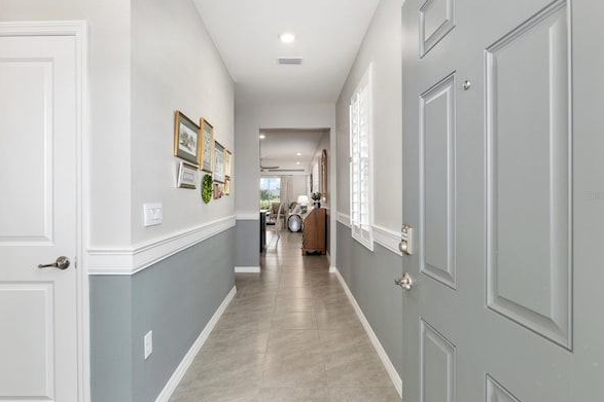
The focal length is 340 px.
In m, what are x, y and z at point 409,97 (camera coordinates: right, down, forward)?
(0.38, -0.37, 1.23)

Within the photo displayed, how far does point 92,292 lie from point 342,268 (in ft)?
11.3

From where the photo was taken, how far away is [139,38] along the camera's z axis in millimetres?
1598

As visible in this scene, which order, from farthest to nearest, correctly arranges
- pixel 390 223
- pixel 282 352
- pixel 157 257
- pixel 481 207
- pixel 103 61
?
pixel 282 352
pixel 390 223
pixel 157 257
pixel 103 61
pixel 481 207

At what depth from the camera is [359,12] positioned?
101 inches

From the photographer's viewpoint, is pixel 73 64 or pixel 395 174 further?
pixel 395 174

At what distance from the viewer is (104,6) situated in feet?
5.01

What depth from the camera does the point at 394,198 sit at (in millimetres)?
2100

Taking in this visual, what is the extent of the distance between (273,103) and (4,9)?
373cm

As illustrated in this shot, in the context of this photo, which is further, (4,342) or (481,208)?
(4,342)

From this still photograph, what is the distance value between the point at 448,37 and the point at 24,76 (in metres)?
1.79

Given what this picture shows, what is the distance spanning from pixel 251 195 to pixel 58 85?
12.2 ft

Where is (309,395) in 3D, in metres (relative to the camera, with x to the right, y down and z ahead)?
(0.04, 1.15, 2.04)

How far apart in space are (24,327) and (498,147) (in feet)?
6.66

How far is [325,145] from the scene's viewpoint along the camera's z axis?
6397 millimetres

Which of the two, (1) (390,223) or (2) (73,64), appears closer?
(2) (73,64)

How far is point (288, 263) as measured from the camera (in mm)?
5918

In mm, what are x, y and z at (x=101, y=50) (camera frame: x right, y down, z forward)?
(-920, -689, 1530)

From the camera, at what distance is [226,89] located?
3669 millimetres

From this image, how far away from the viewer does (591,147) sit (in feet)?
1.79

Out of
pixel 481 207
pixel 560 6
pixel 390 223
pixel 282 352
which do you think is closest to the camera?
pixel 560 6

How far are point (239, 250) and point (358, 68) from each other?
3.21 metres

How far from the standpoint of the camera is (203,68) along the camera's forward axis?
270cm
